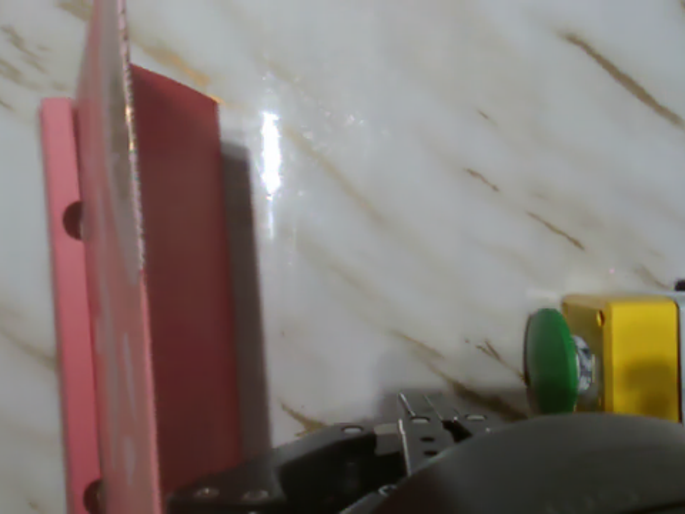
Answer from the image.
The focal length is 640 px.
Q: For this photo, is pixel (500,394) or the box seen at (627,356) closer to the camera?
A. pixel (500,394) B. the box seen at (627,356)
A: B. the box seen at (627,356)
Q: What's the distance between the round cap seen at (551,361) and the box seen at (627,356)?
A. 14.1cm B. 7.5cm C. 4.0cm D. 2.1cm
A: C. 4.0cm
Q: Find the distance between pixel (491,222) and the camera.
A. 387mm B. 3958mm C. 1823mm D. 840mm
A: A. 387mm
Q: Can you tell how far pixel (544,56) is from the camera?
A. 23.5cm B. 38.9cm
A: B. 38.9cm
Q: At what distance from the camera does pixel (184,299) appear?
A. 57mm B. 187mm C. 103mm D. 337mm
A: D. 337mm
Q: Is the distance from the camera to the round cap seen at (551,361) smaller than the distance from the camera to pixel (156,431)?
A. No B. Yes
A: A. No
